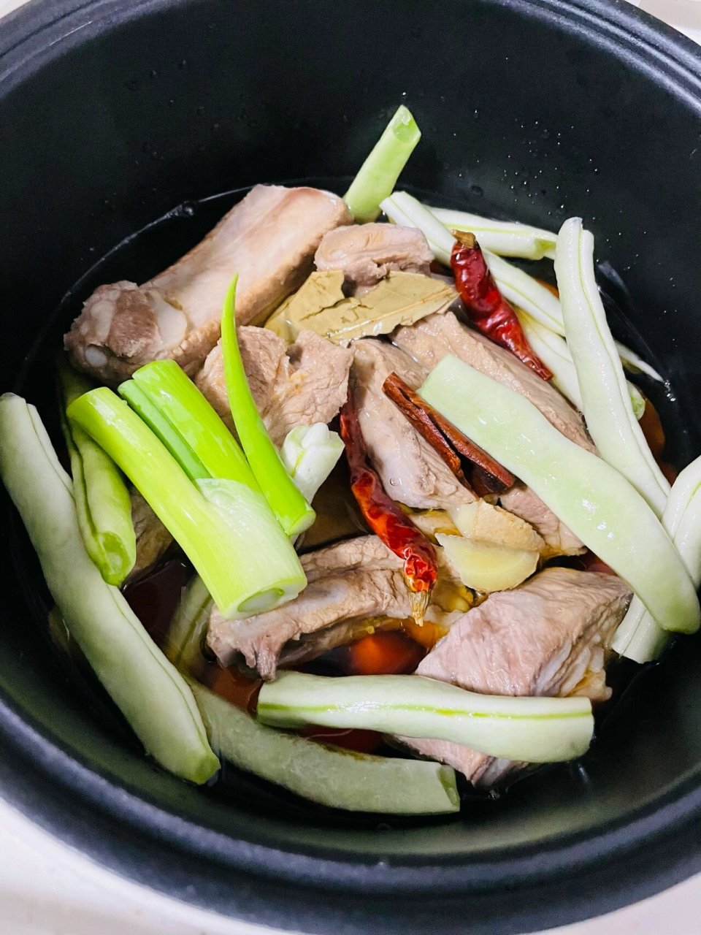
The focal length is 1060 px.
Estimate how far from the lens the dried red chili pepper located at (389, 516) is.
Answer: Its depth is about 0.274 meters.
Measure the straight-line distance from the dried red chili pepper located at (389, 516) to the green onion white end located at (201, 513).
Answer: Somewhere around 0.052 meters.
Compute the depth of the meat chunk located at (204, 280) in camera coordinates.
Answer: I'd estimate 0.305 meters.
